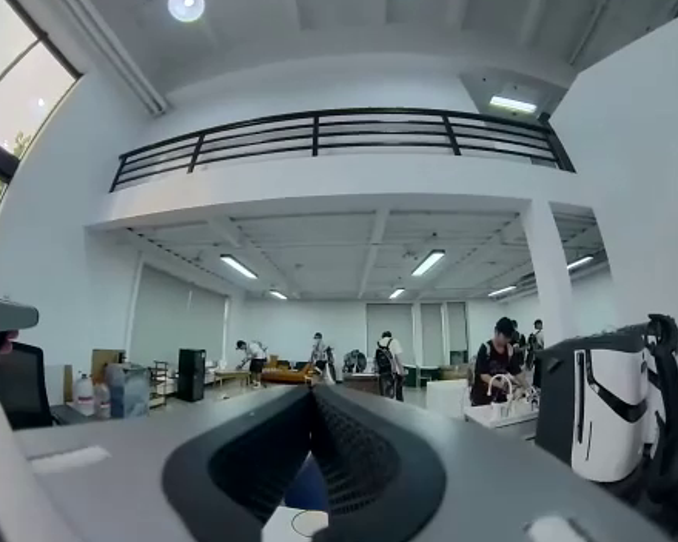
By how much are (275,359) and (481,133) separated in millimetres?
6611

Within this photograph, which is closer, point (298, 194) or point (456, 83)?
point (298, 194)

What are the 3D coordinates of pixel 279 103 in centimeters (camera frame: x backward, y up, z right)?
(-257.1, 218.8, -72.8)

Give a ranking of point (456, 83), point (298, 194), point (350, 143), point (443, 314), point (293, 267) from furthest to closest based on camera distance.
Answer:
point (443, 314), point (293, 267), point (456, 83), point (350, 143), point (298, 194)

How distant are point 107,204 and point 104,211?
0.110 m

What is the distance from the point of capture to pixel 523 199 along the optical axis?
6.004ft

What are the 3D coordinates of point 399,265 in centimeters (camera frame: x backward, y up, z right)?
(-443.4, 10.4, 117.4)

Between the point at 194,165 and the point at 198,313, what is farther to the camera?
the point at 198,313

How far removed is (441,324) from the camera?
21.010ft

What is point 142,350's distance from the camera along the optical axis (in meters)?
3.028

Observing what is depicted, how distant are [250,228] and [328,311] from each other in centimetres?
400.7

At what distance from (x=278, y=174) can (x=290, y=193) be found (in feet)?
0.802

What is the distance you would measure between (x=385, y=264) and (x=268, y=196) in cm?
288.5

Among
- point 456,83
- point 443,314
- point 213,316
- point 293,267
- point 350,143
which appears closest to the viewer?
point 350,143

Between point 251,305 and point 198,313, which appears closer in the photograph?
point 198,313

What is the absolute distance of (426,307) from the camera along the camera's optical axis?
6.541m

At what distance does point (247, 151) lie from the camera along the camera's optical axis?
2.348 m

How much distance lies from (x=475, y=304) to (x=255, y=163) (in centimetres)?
674.7

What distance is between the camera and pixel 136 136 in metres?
2.642

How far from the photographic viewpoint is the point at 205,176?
79.76 inches

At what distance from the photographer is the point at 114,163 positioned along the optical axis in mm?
2334

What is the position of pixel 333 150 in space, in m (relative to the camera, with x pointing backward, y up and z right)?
(-2.286, 1.276, -0.039)

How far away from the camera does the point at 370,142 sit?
2216 mm
